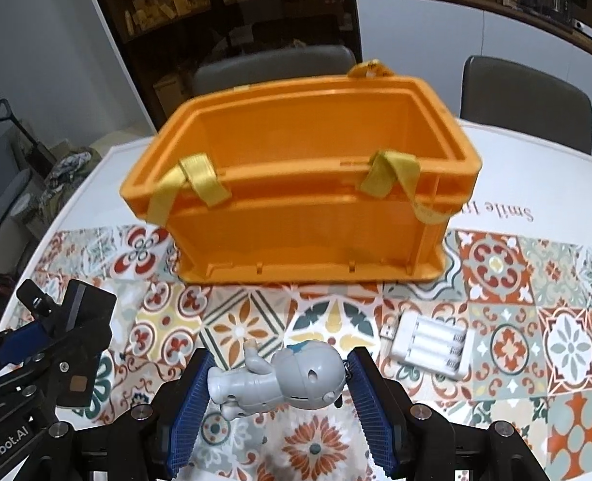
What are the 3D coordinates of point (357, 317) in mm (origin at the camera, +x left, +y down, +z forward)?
(-60, 73, 277)

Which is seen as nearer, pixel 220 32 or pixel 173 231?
pixel 173 231

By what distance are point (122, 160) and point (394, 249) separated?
62.4cm

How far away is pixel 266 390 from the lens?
94 millimetres

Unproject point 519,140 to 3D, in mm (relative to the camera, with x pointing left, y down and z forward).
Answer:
(-440, -215, 446)

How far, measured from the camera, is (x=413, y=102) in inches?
11.46

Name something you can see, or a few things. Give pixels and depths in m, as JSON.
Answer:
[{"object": "orange crate", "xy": [305, 198], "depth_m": 0.219}, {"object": "white battery charger", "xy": [431, 345], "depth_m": 0.238}]

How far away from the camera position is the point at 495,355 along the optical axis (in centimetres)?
22.5

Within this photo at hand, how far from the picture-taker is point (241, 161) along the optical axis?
39.9 centimetres

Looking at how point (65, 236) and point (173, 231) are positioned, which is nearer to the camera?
point (173, 231)

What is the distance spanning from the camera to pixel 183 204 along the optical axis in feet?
0.752

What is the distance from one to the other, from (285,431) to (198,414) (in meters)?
0.169

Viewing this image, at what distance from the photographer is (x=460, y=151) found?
19.8 centimetres

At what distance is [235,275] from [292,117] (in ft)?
0.657

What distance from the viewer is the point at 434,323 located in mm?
250

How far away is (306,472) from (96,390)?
251 millimetres

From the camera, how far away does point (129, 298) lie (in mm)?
334

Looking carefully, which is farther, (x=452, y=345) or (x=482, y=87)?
(x=482, y=87)
